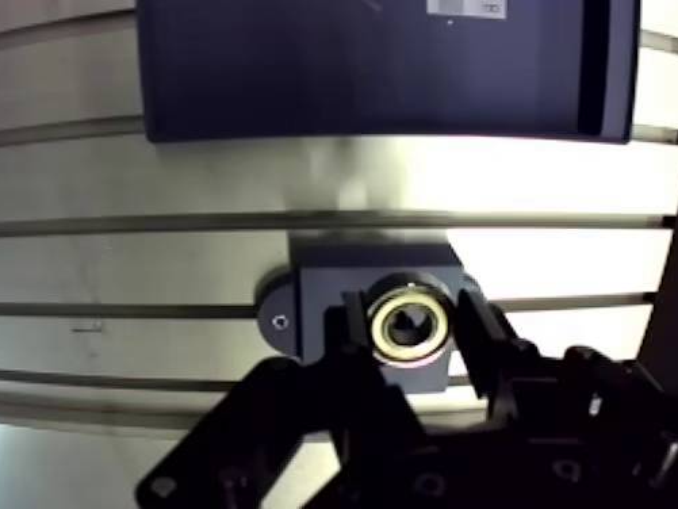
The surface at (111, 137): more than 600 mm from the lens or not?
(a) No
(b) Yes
a
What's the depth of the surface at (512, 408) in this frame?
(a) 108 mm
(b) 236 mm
a
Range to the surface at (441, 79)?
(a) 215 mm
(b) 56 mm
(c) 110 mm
a
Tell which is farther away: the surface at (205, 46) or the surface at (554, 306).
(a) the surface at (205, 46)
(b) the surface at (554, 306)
b
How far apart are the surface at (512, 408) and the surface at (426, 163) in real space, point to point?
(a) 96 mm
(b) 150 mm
b
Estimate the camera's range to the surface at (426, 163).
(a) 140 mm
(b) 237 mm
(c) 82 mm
b
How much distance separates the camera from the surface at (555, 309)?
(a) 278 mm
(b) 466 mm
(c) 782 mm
a
